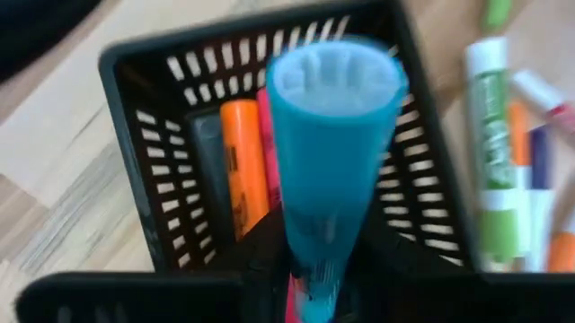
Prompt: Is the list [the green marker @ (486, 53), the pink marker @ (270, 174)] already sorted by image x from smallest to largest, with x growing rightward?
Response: no

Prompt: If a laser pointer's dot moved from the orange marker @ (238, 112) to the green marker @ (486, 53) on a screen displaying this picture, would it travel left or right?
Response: right

